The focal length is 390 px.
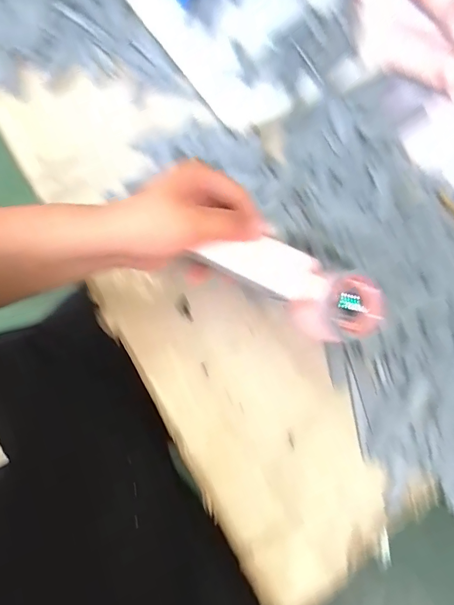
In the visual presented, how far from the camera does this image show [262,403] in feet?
1.24

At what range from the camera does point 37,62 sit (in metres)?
0.55

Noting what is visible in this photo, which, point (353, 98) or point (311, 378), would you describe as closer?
point (311, 378)

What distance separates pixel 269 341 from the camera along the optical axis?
1.266 feet

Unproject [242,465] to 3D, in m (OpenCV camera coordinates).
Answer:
(0.015, 0.151, 0.360)

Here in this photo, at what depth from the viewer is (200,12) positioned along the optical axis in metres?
0.54

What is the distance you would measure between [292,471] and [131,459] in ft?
1.04

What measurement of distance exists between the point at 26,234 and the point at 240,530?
308mm

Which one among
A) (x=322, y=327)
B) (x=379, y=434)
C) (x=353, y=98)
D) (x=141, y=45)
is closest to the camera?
(x=322, y=327)

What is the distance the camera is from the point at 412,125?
0.49m

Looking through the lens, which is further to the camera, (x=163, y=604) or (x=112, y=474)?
(x=112, y=474)

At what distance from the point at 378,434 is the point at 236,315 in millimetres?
176

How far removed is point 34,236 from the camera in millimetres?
309

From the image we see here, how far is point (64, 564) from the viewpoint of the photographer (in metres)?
0.52

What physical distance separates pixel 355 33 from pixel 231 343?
1.524 feet

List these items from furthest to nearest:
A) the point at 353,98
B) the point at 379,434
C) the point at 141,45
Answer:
the point at 141,45 → the point at 353,98 → the point at 379,434

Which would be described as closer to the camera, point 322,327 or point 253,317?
point 322,327

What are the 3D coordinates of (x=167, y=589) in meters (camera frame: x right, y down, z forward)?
(-0.079, 0.383, 0.516)

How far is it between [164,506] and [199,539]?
0.07m

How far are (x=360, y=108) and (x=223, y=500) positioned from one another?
0.49 m

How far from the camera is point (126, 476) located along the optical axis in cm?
57.5

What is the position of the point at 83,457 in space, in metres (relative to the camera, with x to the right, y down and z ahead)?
(-0.209, 0.227, 0.565)

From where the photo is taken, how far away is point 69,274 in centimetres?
34.7
